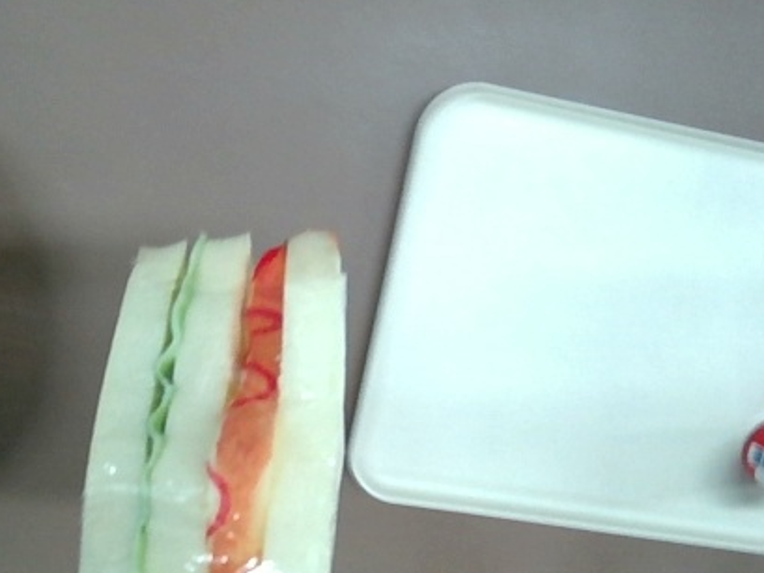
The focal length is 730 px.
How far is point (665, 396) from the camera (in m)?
0.475
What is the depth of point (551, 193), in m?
0.438
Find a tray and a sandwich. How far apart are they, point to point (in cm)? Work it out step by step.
Tray: pixel (608, 335), depth: about 46.2 cm
Sandwich: pixel (212, 503), depth: about 13.5 cm
Offset across the image: about 21.1 cm
Depth offset = 46.2 - 13.5 = 32.7 cm
Total distance = sqrt(offset across the image^2 + depth offset^2) = sqrt(21.1^2 + 32.7^2) = 38.9 cm
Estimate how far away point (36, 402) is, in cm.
45.3
